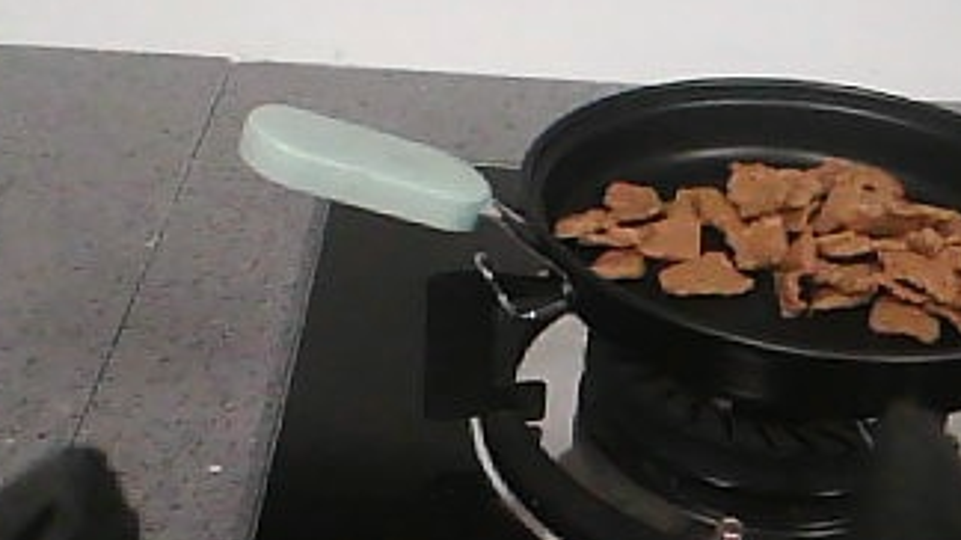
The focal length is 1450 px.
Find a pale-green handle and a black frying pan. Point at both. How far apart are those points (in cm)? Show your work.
Pale-green handle: at (309, 152), depth ≈ 35.2 cm
Black frying pan: at (674, 135), depth ≈ 47.3 cm
Gap across the image ≈ 10.1 cm
Depth gap = 47.3 - 35.2 = 12.1 cm
Straight-line distance = sqrt(gap across the image^2 + depth gap^2) = sqrt(10.1^2 + 12.1^2) = 15.8 cm
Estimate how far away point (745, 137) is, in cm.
47.9
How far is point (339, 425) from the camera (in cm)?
44.6
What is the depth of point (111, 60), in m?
0.67
